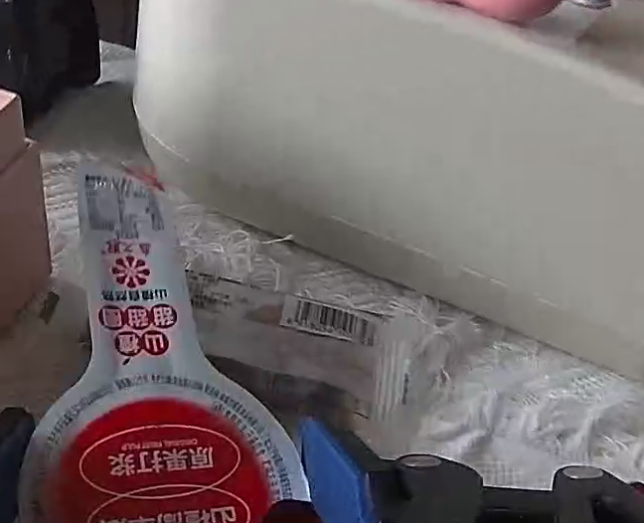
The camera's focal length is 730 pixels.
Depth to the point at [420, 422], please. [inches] It's roughly 8.3 inches from the lens.
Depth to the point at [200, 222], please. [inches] It's roughly 9.8 inches from the lens.
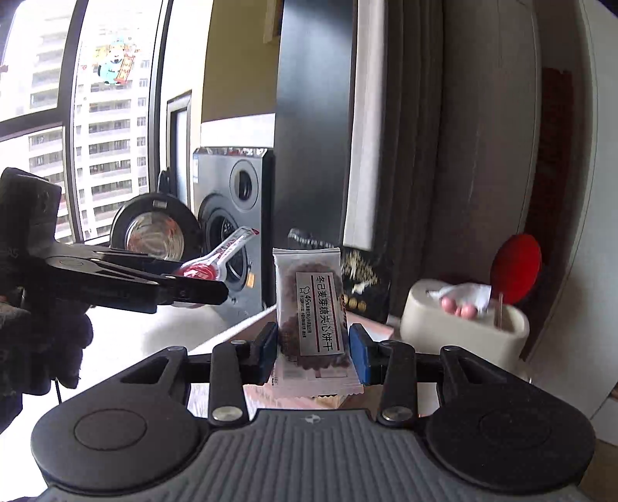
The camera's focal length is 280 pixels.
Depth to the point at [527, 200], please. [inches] It's roughly 26.3 inches from the lens.
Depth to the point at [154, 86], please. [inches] It's roughly 61.8 inches from the lens.
